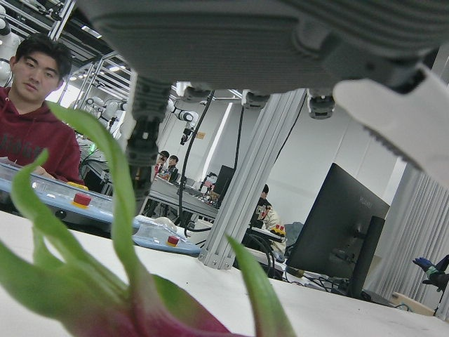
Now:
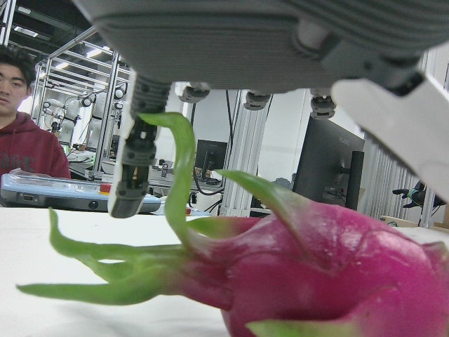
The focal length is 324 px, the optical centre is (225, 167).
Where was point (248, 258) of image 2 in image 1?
out of view
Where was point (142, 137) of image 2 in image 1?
moved
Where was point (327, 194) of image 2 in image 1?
[334, 256]
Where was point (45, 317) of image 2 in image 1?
out of view
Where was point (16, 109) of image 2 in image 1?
[43, 98]
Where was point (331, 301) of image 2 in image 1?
out of view
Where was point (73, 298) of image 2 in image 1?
out of view
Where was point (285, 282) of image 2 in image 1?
out of view
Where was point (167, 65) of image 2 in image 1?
on the gripper
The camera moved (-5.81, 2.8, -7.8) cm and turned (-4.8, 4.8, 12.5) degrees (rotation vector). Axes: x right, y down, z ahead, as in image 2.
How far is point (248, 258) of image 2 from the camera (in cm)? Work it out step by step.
In image 1: out of view, so can't triangulate
Estimated depth ≈ 11.9 cm
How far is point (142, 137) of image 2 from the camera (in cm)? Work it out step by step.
In image 1: it moved, so can't triangulate
Estimated depth ≈ 12.4 cm
